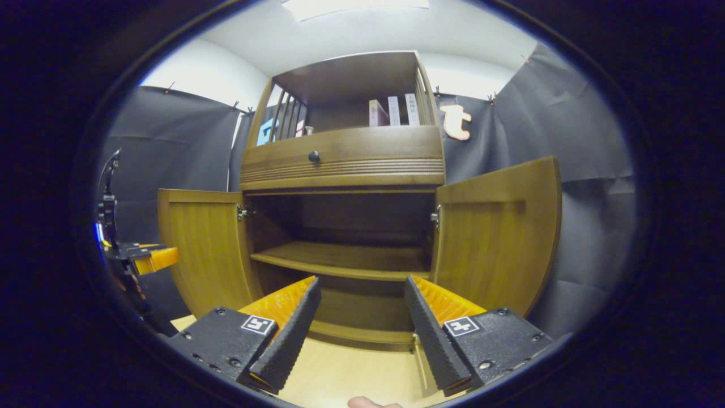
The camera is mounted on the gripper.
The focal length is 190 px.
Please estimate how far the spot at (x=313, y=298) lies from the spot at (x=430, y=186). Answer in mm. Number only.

307

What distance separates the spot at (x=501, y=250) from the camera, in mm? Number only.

134

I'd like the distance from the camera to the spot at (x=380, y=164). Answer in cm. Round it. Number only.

35

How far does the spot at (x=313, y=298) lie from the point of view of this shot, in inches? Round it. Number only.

5

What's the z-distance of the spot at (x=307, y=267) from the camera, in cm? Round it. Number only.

42

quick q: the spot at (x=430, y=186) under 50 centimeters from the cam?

Yes.

